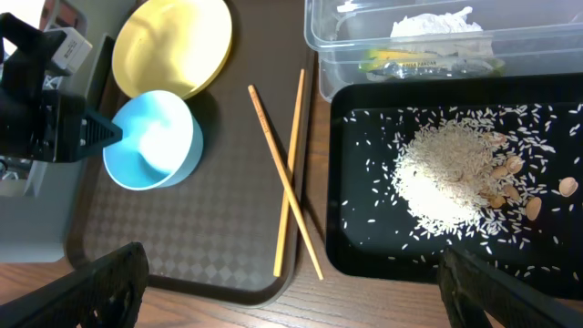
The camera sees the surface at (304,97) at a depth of 350 mm.
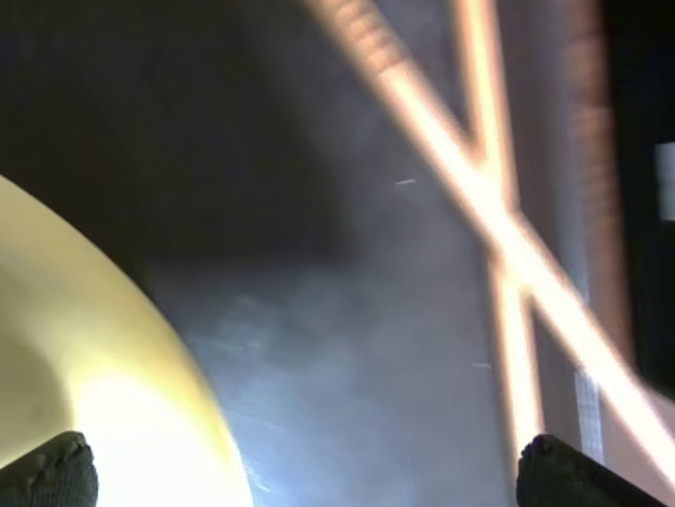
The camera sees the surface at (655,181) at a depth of 157 mm.
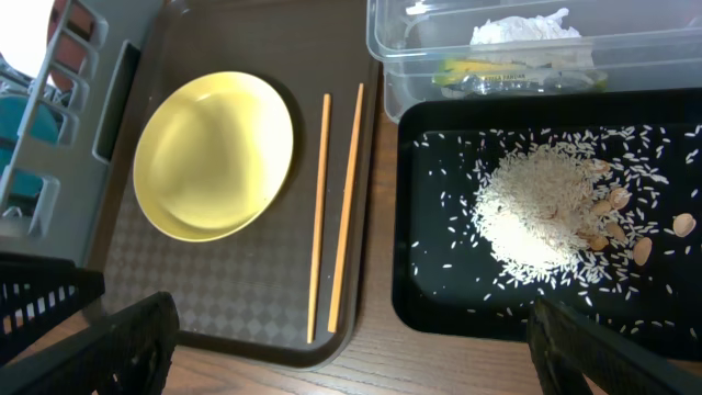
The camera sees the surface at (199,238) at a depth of 352 mm.
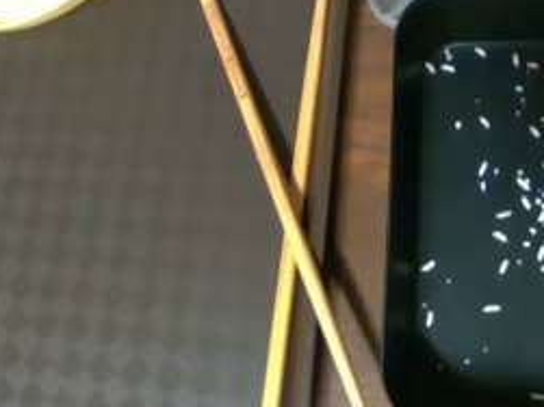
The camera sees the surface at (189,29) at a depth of 368 mm.
